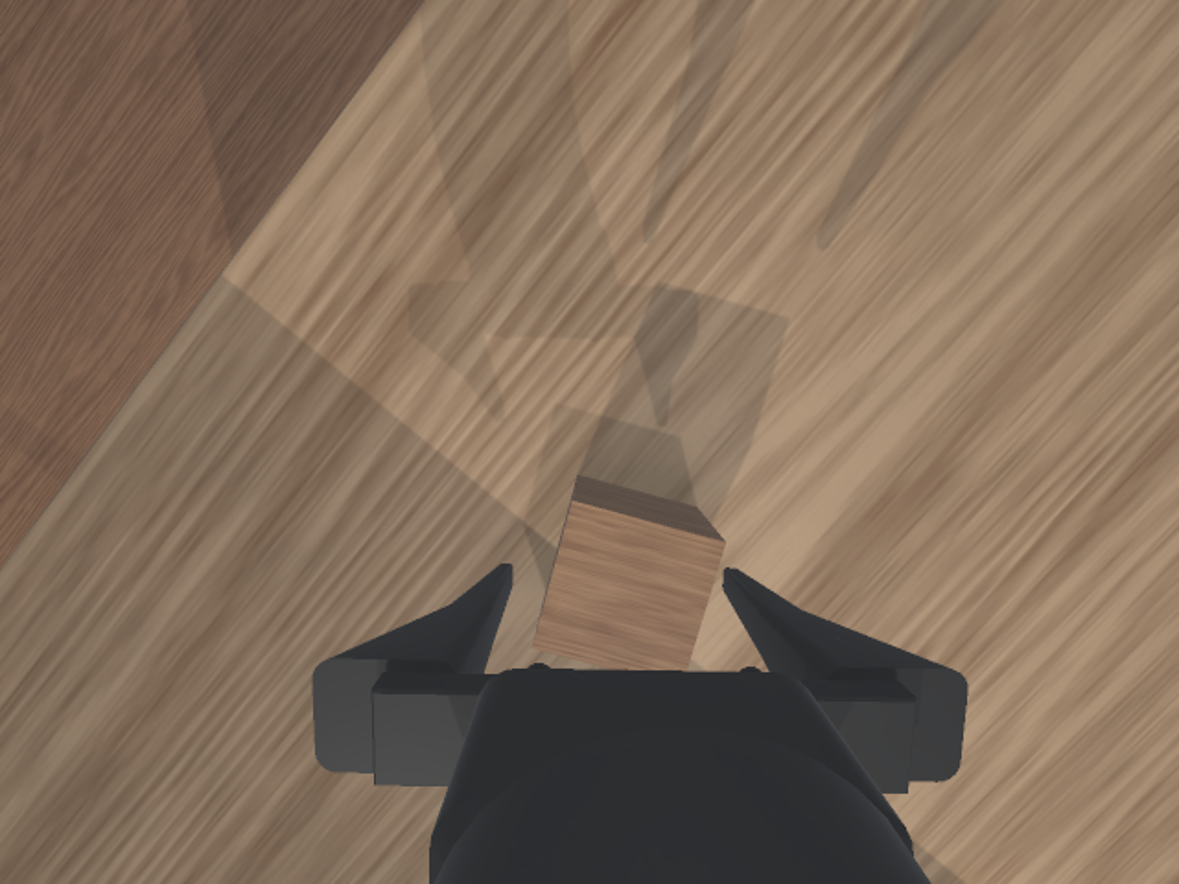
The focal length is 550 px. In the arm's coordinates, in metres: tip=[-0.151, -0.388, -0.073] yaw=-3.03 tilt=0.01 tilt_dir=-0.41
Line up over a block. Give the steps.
Block: at (629, 581)
Where the gripper would land: (615, 553)
Offset right in the image ≈ 0.005 m
Offset up in the image ≈ -0.010 m
Image right, in the arm's axes = (cos(yaw), sin(yaw)) = (cos(-3.03), sin(-3.03)) = (-0.994, -0.111)
Image up, in the arm's axes = (-sin(yaw), cos(yaw)) = (0.111, -0.994)
Move = offset right × image right + offset up × image up = 0.005 × (-0.994, -0.111) + (-0.010) × (0.111, -0.994) = (-0.006, 0.009) m
New position = tip + move = (-0.151, -0.388) + (-0.006, 0.009) = (-0.157, -0.379) m
Length of the move = √((-0.006)² + 0.009²) = 0.011 m
Already lined up (within 0.02 m)? 0.011 < 0.02, so yes
